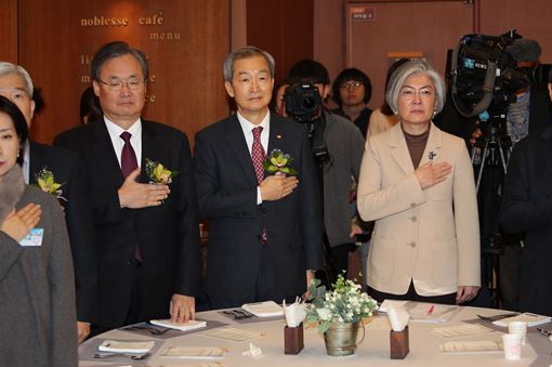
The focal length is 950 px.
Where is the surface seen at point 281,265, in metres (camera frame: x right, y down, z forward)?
(0.03, 0.35, 3.99)

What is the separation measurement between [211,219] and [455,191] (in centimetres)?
107

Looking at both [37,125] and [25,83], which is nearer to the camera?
[25,83]

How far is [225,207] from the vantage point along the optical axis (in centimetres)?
391

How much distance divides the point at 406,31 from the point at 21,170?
6.73 metres

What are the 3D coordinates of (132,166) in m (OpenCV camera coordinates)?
(-0.57, -0.07, 3.79)

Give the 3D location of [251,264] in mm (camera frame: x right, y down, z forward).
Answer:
(-101, 338, 3953)

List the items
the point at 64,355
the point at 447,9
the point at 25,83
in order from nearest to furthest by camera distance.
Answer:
the point at 64,355, the point at 25,83, the point at 447,9

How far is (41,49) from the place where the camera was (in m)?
6.82

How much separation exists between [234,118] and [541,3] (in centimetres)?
573

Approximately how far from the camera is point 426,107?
412cm

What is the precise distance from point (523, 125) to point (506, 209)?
1.34 meters

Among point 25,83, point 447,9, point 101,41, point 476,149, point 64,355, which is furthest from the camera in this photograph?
point 447,9

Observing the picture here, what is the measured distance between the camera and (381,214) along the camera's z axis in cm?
408

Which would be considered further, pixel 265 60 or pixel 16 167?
pixel 265 60

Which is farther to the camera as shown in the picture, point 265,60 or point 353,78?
point 353,78

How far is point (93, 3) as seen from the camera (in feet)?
22.1

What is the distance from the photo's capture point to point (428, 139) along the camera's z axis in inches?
166

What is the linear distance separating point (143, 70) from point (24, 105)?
0.56 meters

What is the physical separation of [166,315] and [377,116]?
3528mm

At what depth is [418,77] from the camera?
13.5 ft

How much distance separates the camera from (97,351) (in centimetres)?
310

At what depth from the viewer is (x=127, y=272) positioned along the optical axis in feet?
12.1
